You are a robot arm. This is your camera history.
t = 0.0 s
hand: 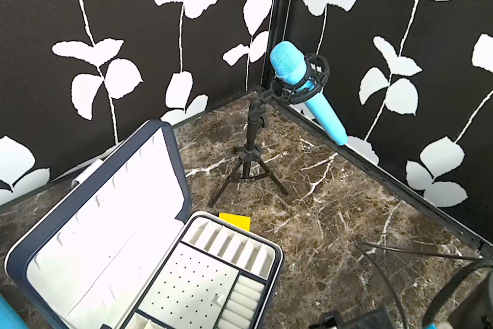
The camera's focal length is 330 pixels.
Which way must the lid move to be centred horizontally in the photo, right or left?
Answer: Right
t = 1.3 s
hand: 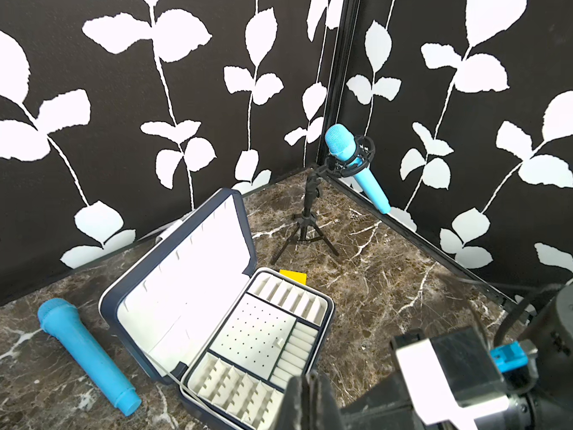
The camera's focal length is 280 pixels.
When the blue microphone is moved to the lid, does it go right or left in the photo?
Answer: Left
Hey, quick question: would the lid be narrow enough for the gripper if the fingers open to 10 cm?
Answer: No
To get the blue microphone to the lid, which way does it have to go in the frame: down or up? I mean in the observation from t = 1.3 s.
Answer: Down
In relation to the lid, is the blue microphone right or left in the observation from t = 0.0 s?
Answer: Right
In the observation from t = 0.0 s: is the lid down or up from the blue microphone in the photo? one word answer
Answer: Down
